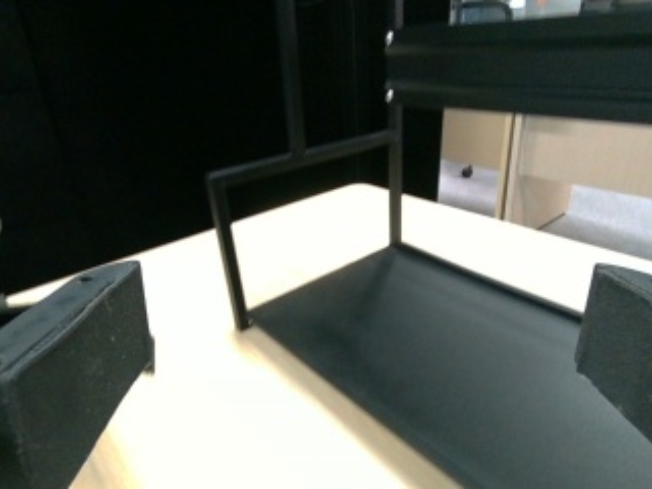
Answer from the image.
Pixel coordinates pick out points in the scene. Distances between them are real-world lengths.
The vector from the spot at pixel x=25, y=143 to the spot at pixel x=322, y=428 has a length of 118.3 cm.
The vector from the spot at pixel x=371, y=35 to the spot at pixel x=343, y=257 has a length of 99.8 cm.
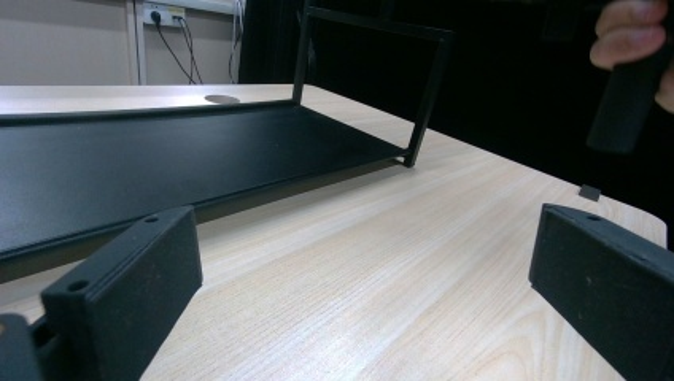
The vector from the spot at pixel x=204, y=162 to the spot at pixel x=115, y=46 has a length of 144.7 cm.
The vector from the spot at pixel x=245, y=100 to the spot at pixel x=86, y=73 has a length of 122.3 cm.
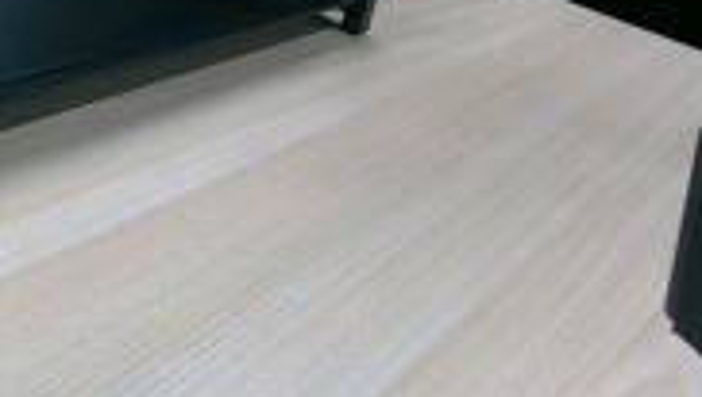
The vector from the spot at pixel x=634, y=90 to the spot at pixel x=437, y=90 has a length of 10.7 cm.
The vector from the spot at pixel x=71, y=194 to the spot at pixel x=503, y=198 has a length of 13.9 cm.
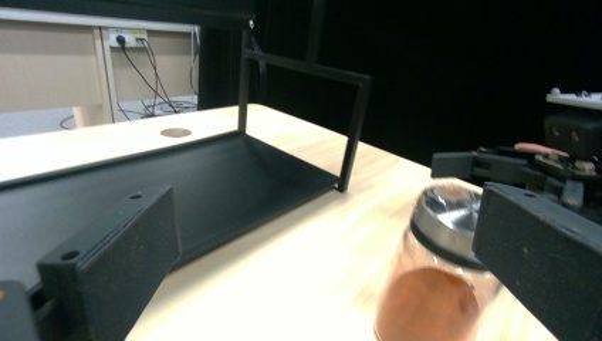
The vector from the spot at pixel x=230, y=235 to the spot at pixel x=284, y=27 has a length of 121.8 cm.
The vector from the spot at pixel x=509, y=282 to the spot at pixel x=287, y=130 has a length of 50.2 cm.
